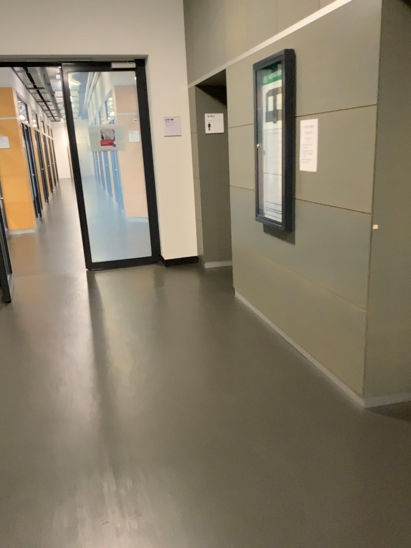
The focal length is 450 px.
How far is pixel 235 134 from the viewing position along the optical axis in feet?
12.7

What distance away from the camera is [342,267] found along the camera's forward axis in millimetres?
2547

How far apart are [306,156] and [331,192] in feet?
1.15

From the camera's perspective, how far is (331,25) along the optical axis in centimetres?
234

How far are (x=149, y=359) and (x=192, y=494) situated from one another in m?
1.36

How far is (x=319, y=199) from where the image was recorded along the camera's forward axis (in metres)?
2.70

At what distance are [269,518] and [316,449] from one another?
489 mm

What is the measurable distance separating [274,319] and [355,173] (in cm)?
158

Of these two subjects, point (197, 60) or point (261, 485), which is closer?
point (261, 485)

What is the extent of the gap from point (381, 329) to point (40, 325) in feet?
9.42

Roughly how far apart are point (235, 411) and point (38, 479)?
3.48 ft

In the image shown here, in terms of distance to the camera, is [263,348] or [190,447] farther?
[263,348]

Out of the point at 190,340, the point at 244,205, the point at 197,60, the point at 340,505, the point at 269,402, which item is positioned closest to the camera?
the point at 340,505

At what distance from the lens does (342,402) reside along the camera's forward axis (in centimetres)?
256

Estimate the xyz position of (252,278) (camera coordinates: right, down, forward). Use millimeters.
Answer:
(419, 90, 3938)

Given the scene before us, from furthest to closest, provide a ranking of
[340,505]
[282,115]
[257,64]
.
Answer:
[257,64], [282,115], [340,505]

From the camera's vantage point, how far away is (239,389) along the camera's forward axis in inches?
109

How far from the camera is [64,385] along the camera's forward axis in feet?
9.60

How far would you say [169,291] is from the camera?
15.4 feet

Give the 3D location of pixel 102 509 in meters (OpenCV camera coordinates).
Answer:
(-0.43, 1.01, 1.89)

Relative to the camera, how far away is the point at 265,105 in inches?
125

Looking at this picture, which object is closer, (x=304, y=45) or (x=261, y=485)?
(x=261, y=485)

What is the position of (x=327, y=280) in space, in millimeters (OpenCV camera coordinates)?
(743, 75, 2729)
